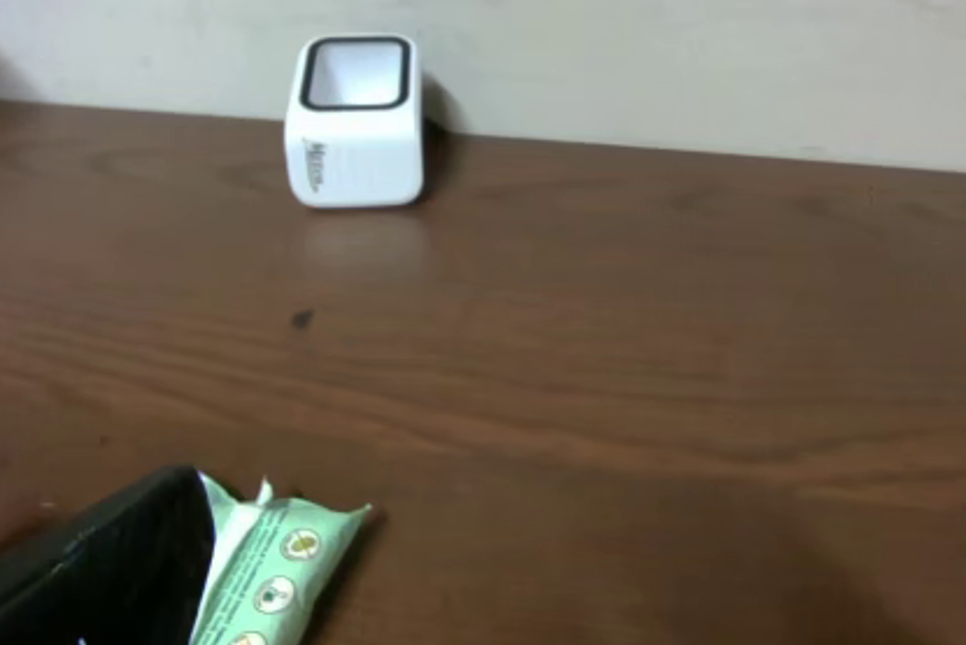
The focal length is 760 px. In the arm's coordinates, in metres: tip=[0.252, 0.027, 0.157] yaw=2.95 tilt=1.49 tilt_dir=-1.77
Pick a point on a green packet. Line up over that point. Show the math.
Green packet: at (282, 539)
Going straight down, the gripper lands: below the picture
Gap right in the picture ≈ -0.097 m
Gap up in the picture ≈ 0.106 m
Picture right, in the arm's axes = (cos(yaw), sin(yaw)) = (cos(2.95), sin(2.95)) = (-0.982, 0.190)
Picture up, in the arm's axes = (-sin(yaw), cos(yaw)) = (-0.190, -0.982)
Move = gap right × picture right + gap up × picture up = -0.097 × (-0.982, 0.190) + 0.106 × (-0.190, -0.982) = (0.075, -0.123) m
Target = tip + move = (0.252, 0.027) + (0.075, -0.123) = (0.327, -0.096) m
Length of the move = √(0.075² + (-0.123)²) = 0.144 m
Lined up already (within 0.02 m)? 0.144 ≥ 0.02, so no
